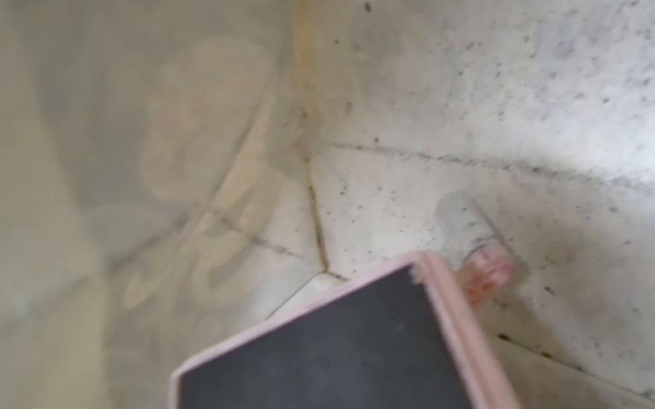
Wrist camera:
If I'm looking through this camera, how far away is the spot at [590, 65]? Answer: The spot at [590, 65] appears at a camera distance of 7.7 cm.
If I'm looking through this camera, how far away is the spot at [346, 299]? Answer: The spot at [346, 299] appears at a camera distance of 7.9 cm.
If I'm looking through this camera, how far away is the spot at [648, 51]? Answer: The spot at [648, 51] appears at a camera distance of 6.9 cm.
